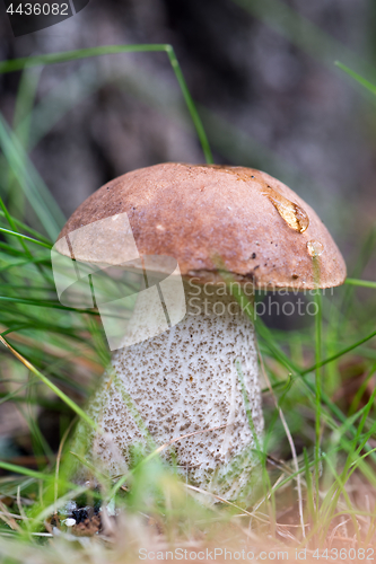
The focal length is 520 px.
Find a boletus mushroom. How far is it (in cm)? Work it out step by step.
Location: (211, 320)
Edges: (177, 465), (218, 167)
Size in pixels = sqrt((218 - 177)^2 + (465 - 167)^2) = 301 px
Real size ≈ 10.0 cm
Distance from the camera = focal length * real size / size in pixels = 520 * 10.0 / 301 = 17.3 cm
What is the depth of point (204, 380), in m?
0.18
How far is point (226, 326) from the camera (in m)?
0.18
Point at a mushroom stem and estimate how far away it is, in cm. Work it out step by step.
Location: (188, 396)
Edges: (165, 457), (226, 290)
Size in pixels = sqrt((226 - 165)^2 + (457 - 290)^2) = 178 px
Real size ≈ 6.1 cm
Distance from the camera = focal length * real size / size in pixels = 520 * 6.1 / 178 = 17.8 cm
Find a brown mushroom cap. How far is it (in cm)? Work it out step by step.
Location: (216, 226)
Edges: (87, 199), (340, 253)
Size in pixels = sqrt((340 - 87)^2 + (253 - 199)^2) = 259 px
Real size ≈ 7.7 cm
Distance from the camera = focal length * real size / size in pixels = 520 * 7.7 / 259 = 15.5 cm
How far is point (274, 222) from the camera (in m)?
0.16
